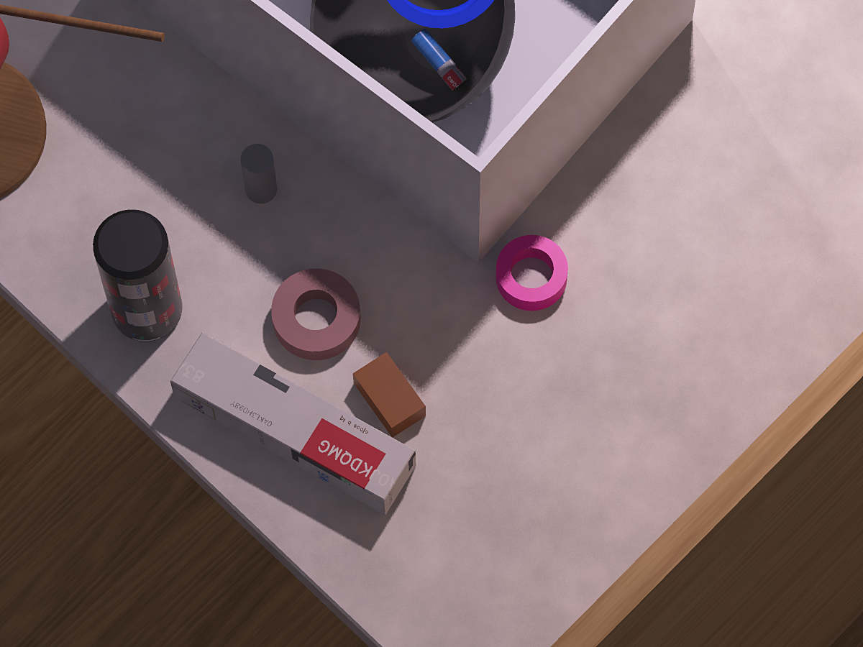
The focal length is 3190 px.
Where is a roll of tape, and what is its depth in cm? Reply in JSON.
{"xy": [541, 252], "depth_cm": 236.4}
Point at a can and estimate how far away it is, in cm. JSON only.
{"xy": [138, 274], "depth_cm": 223.3}
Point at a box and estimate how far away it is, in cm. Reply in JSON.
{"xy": [293, 423], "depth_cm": 229.4}
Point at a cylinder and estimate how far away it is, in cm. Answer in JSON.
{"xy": [259, 173], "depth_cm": 234.2}
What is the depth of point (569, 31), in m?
2.440
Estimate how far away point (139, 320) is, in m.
2.310
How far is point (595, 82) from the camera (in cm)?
232.2
